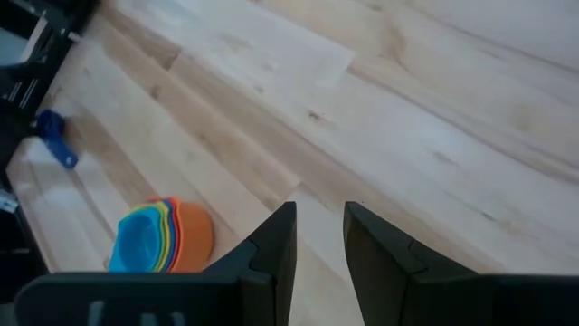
### Which one is deeper in the image, the spot at column 6, row 24 or the spot at column 92, row 142?
A: the spot at column 92, row 142
B: the spot at column 6, row 24
B

### Depth-wise, which is further back, the spot at column 318, row 39 or the spot at column 93, row 62?
A: the spot at column 93, row 62
B: the spot at column 318, row 39
A

### Which of these two is further from the camera: the spot at column 251, row 176, the spot at column 110, row 114?
A: the spot at column 110, row 114
B: the spot at column 251, row 176
A

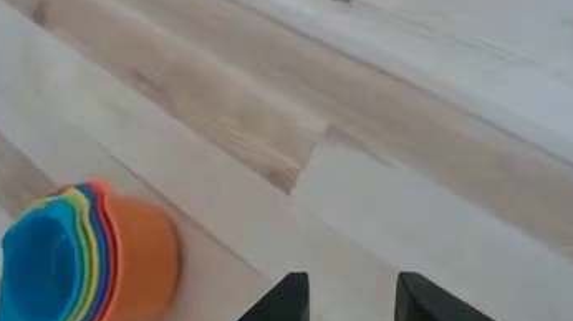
### Which one is deeper in the image, the spot at column 272, row 136 or the spot at column 542, row 80?
A: the spot at column 542, row 80
B: the spot at column 272, row 136
B

### Depth-wise, which is further back, the spot at column 484, row 210 or the spot at column 191, row 263?
A: the spot at column 191, row 263
B: the spot at column 484, row 210
A

### Which of these two is further from the camera: the spot at column 187, row 230, the spot at column 494, row 268?
A: the spot at column 494, row 268
B: the spot at column 187, row 230
B

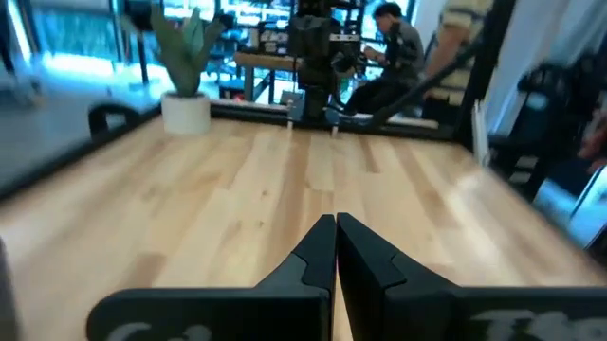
### Which one is deeper in the image, the spot at column 155, row 263 or the spot at column 137, row 131?
A: the spot at column 155, row 263
B: the spot at column 137, row 131
B

### Depth-wise, which is further back, the spot at column 85, row 23 or the spot at column 140, row 137?
A: the spot at column 140, row 137
B: the spot at column 85, row 23
B

### Which of these two is further from the camera: the spot at column 443, row 243, the spot at column 54, row 172?
A: the spot at column 54, row 172
B: the spot at column 443, row 243
A

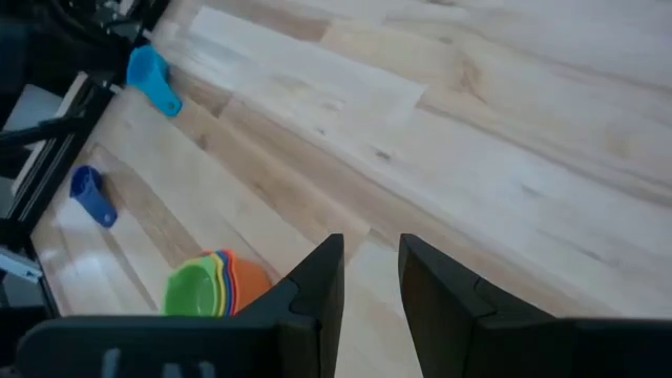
### Which one is deeper in the image, the spot at column 406, row 175 or the spot at column 210, row 46?
A: the spot at column 210, row 46
B: the spot at column 406, row 175
A

### Depth-wise, which is further back, the spot at column 252, row 48 or the spot at column 571, row 48?
A: the spot at column 252, row 48
B: the spot at column 571, row 48
A

### Which of these two is further from the camera: the spot at column 117, row 302, the spot at column 351, row 35?
A: the spot at column 117, row 302
B: the spot at column 351, row 35
A

